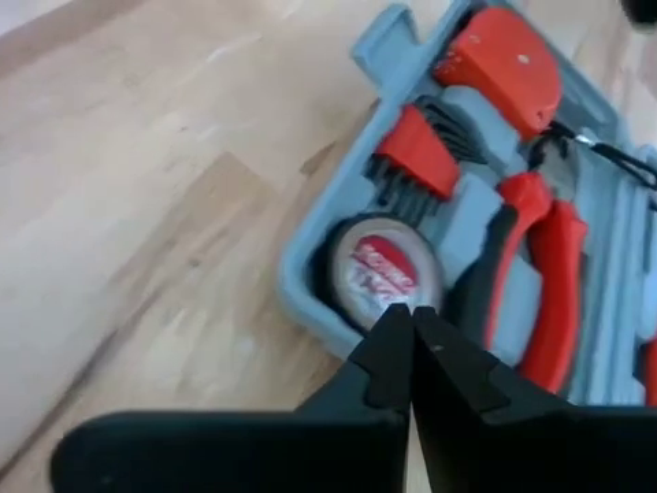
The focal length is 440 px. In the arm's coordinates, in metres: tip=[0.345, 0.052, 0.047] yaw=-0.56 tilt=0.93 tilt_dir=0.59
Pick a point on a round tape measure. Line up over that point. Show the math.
Round tape measure: pixel (379, 269)
Going straight down, the gripper lands at: (338, 365)
Error right in the image ≈ 0.006 m
Error up in the image ≈ 0.030 m
Image right, in the arm's axes = (cos(yaw), sin(yaw)) = (cos(-0.56), sin(-0.56)) = (0.847, -0.531)
Image up, in the arm's axes = (-sin(yaw), cos(yaw)) = (0.531, 0.847)
Move = error right * image right + error up * image up = 0.006 * (0.847, -0.531) + 0.030 * (0.531, 0.847) = (0.021, 0.022) m
New position = tip + move = (0.345, 0.052) + (0.021, 0.022) = (0.366, 0.074) m
Length of the move = sqrt(0.021^2 + 0.022^2) = 0.030 m
Already lined up (within 0.02 m)? 0.030 >= 0.02, so no
